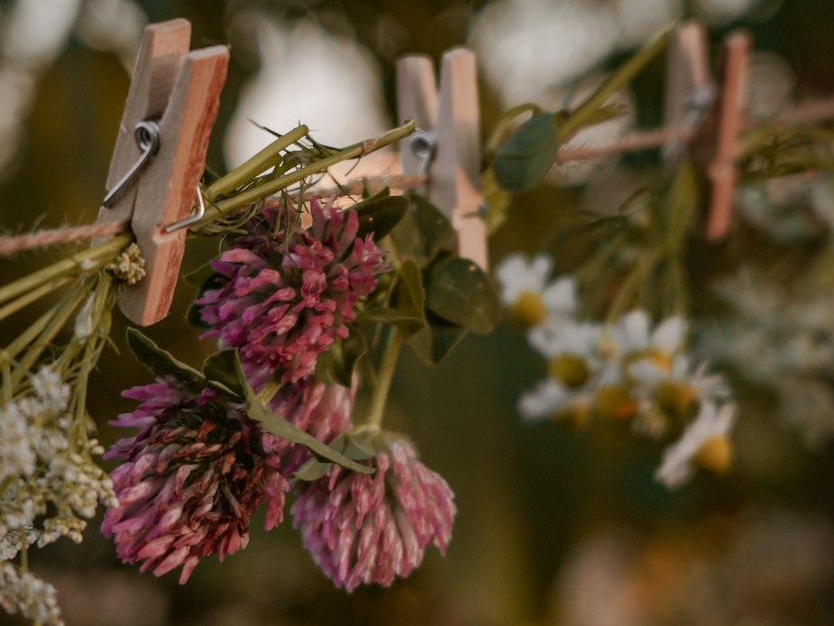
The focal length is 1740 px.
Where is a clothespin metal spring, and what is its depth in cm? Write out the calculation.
Pixel: (147, 153)
Endpoints: (109, 206), (158, 119)
Size in the image = √((158 − 109)² + (206 − 119)²) = 100 px
Actual size ≈ 1.5 cm
Distance = focal length × actual size / size in the image = 1740 × 1.5 / 100 = 26.1 cm
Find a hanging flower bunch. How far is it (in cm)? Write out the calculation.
Pixel: (283, 407)
Endpoints: (184, 581), (339, 206)
Size in the image = √((339 − 184)² + (581 − 206)²) = 406 px
Actual size ≈ 5.9 cm
Distance = focal length × actual size / size in the image = 1740 × 5.9 / 406 = 25.3 cm
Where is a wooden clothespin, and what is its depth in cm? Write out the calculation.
Pixel: (164, 158)
Endpoints: (141, 322), (181, 20)
Size in the image = √((181 − 141)² + (322 − 20)²) = 305 px
Actual size ≈ 4.5 cm
Distance = focal length × actual size / size in the image = 1740 × 4.5 / 305 = 25.7 cm
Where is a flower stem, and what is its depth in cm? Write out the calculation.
Pixel: (302, 174)
Endpoints: (192, 228), (413, 126)
Size in the image = √((413 − 192)² + (228 − 126)²) = 243 px
Actual size ≈ 3.6 cm
Distance = focal length × actual size / size in the image = 1740 × 3.6 / 243 = 25.8 cm
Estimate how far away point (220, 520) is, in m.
0.247
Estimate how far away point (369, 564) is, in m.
0.255
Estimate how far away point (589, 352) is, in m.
0.364
